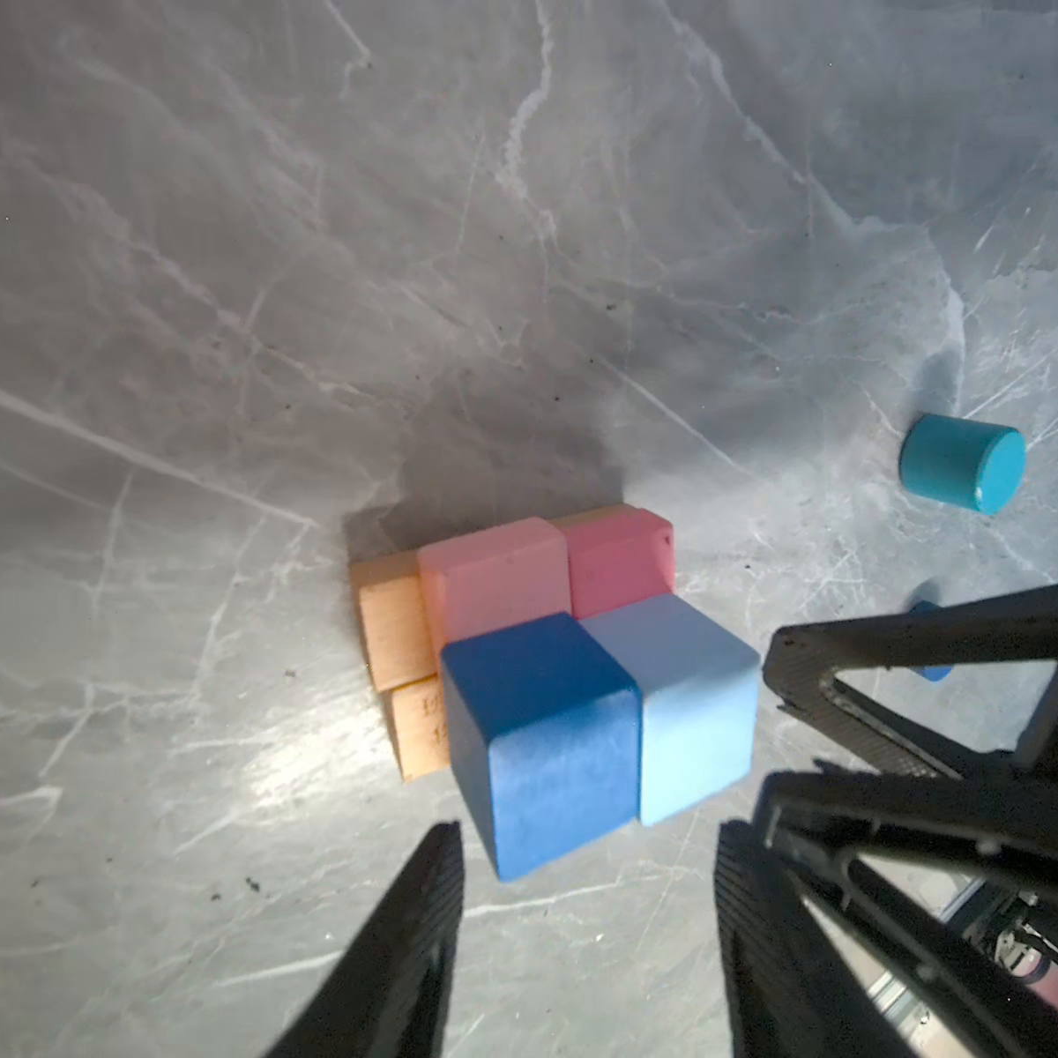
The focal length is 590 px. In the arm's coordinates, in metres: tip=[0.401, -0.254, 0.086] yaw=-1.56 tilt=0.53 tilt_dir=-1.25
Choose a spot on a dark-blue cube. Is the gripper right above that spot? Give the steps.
Dark-blue cube: pixel (539, 696)
Where the gripper would land: (549, 804)
Gap right in the image ≈ 0.001 m
Gap up in the image ≈ 0.017 m
Image right, in the arm's axes = (cos(yaw), sin(yaw)) = (cos(-1.56), sin(-1.56)) = (0.011, -1.000)
Image up, in the arm's axes = (-sin(yaw), cos(yaw)) = (1.000, 0.011)
Move = gap right · image right + gap up · image up = 0.001 · (0.011, -1.000) + 0.017 · (1.000, 0.011) = (0.017, -0.001) m
Target = tip + move = (0.401, -0.254) + (0.017, -0.001) = (0.418, -0.255) m
Distance to move = √(0.017² + (-0.001)²) = 0.017 m
Lined up (within 0.02 m)? 0.017 < 0.02, so yes
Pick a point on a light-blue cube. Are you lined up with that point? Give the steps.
Light-blue cube: pixel (692, 666)
Where the gripper would land: (549, 804)
Gap right in the image ≈ 0.032 m
Gap up in the image ≈ 0.015 m
Image right, in the arm's axes = (cos(yaw), sin(yaw)) = (cos(-1.56), sin(-1.56)) = (0.011, -1.000)
Image up, in the arm's axes = (-sin(yaw), cos(yaw)) = (1.000, 0.011)
Move = gap right · image right + gap up · image up = 0.032 · (0.011, -1.000) + 0.015 · (1.000, 0.011) = (0.015, -0.032) m
Target = tip + move = (0.401, -0.254) + (0.015, -0.032) = (0.416, -0.286) m
Distance to move = √(0.015² + (-0.032)²) = 0.035 m
Lined up (within 0.02 m)? 0.035 ≥ 0.02, so no
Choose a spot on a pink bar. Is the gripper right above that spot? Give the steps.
Pink bar: pixel (492, 578)
Where the gripper would land: (549, 804)
Gap right in the image ≈ 0.001 m
Gap up in the image ≈ 0.029 m
Image right, in the arm's axes = (cos(yaw), sin(yaw)) = (cos(-1.56), sin(-1.56)) = (0.011, -1.000)
Image up, in the arm's axes = (-sin(yaw), cos(yaw)) = (1.000, 0.011)
Move = gap right · image right + gap up · image up = 0.001 · (0.011, -1.000) + 0.029 · (1.000, 0.011) = (0.029, -0.001) m
Target = tip + move = (0.401, -0.254) + (0.029, -0.001) = (0.430, -0.255) m
Distance to move = √(0.029² + (-0.001)²) = 0.029 m
Lined up (within 0.02 m)? 0.029 ≥ 0.02, so no
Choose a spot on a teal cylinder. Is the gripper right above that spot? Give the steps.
Teal cylinder: pixel (962, 457)
Where the gripper would land: (549, 804)
Gap right in the image ≈ 0.180 m
Gap up in the image ≈ 0.033 m
Image right, in the arm's axes = (cos(yaw), sin(yaw)) = (cos(-1.56), sin(-1.56)) = (0.011, -1.000)
Image up, in the arm's axes = (-sin(yaw), cos(yaw)) = (1.000, 0.011)
Move = gap right · image right + gap up · image up = 0.180 · (0.011, -1.000) + 0.033 · (1.000, 0.011) = (0.035, -0.180) m
Target = tip + move = (0.401, -0.254) + (0.035, -0.180) = (0.436, -0.434) m
Distance to move = √(0.035² + (-0.180)²) = 0.183 m
Lined up (within 0.02 m)? 0.183 ≥ 0.02, so no
